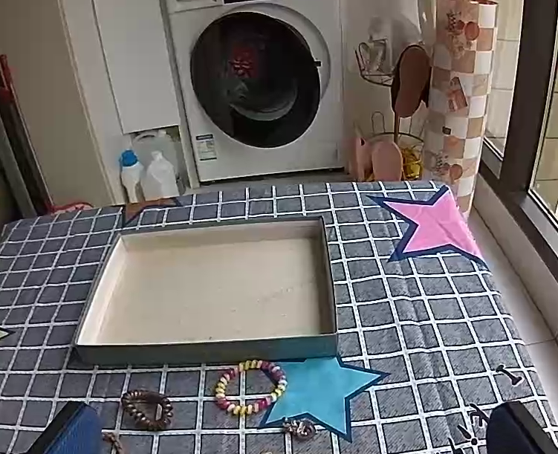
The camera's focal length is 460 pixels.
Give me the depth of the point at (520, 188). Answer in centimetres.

132.1 centimetres or so.

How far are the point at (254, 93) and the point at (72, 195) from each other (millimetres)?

705 millimetres

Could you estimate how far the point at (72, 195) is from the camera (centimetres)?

Depth: 143.2 centimetres.

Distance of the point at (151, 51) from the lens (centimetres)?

The camera is 150.6 centimetres from the point at (151, 51).

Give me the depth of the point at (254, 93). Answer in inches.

60.1 inches from the camera.

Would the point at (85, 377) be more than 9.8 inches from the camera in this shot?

Yes

